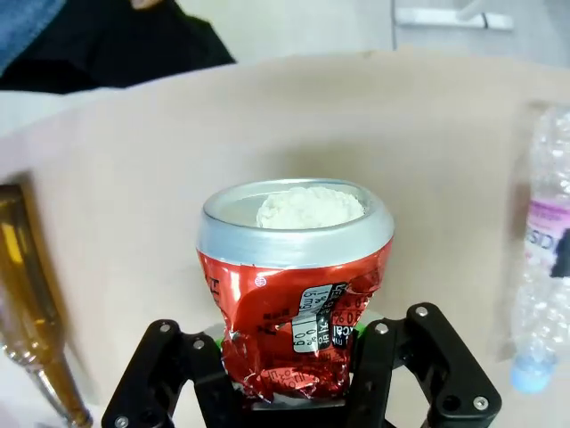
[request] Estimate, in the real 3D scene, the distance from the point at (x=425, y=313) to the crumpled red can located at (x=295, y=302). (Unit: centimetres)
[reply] ~5.3 centimetres
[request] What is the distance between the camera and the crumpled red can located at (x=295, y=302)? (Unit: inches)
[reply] ~3.6 inches
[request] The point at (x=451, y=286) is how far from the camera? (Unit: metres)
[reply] ~0.167 metres
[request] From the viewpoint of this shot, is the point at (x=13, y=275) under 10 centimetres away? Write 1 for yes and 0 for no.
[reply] 0
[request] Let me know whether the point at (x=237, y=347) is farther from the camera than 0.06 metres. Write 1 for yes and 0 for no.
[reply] 1
